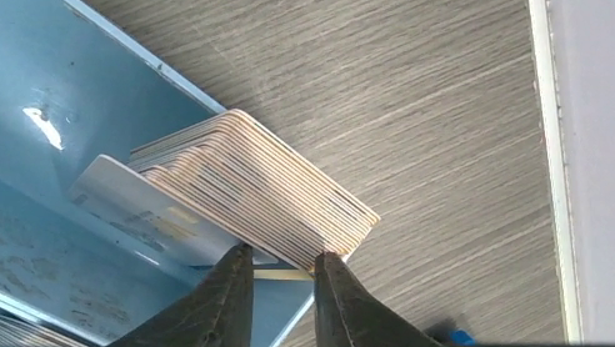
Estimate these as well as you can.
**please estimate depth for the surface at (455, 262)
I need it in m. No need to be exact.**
0.28 metres

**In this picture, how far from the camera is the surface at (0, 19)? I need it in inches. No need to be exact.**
7 inches

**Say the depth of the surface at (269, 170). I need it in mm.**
134 millimetres

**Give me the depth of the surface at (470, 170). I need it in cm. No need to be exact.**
26 centimetres

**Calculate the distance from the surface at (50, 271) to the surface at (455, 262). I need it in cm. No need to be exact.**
19 centimetres

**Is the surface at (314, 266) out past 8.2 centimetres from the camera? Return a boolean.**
True

